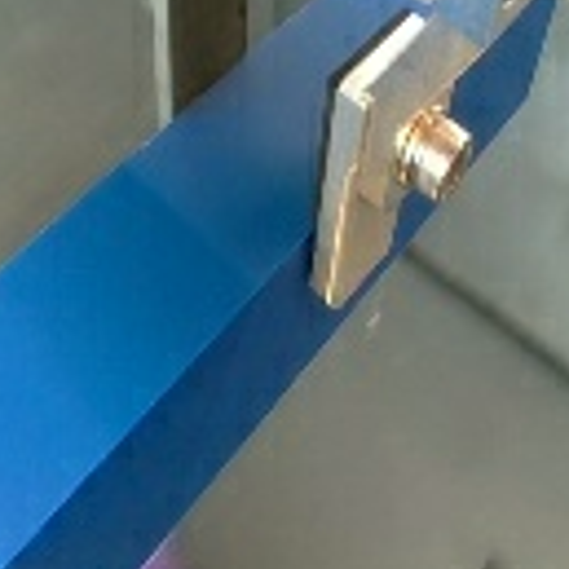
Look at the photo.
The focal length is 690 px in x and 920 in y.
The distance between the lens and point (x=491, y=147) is 20 in.
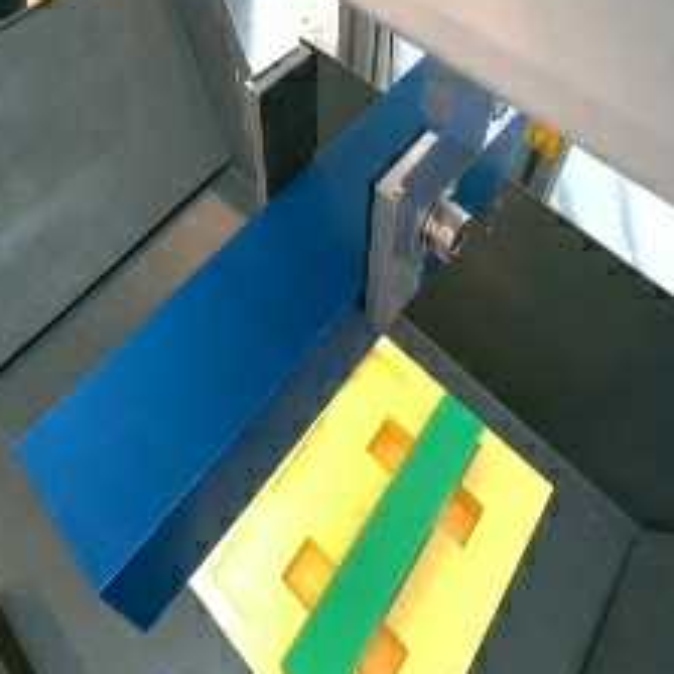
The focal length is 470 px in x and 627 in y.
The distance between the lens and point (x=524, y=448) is 18 in.
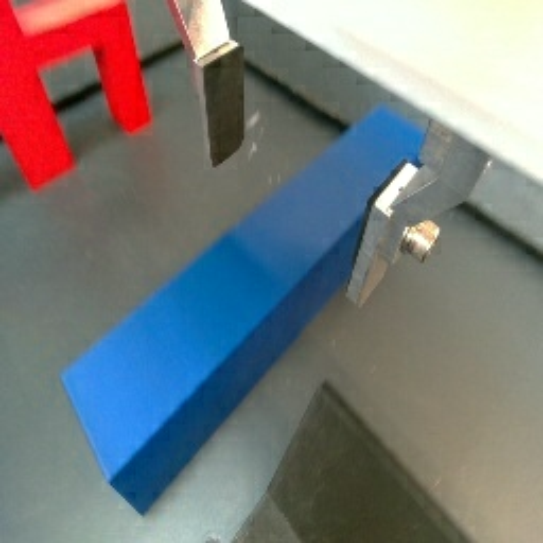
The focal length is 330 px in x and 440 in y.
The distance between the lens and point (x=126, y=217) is 8 in.
